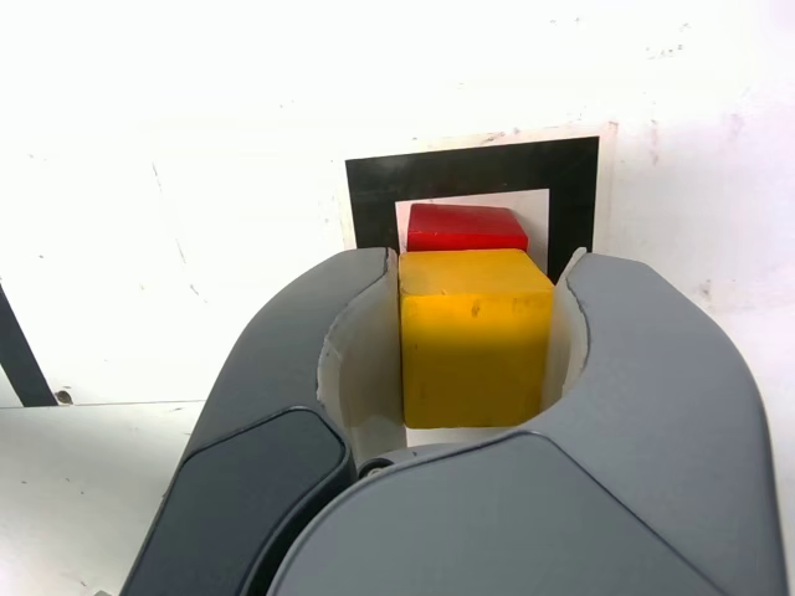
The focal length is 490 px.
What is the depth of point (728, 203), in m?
0.188
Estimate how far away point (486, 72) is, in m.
0.175
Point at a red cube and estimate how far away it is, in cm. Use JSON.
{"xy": [467, 227], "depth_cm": 16.6}
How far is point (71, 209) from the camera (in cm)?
20.7
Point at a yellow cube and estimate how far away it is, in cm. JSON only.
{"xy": [473, 334], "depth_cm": 11.8}
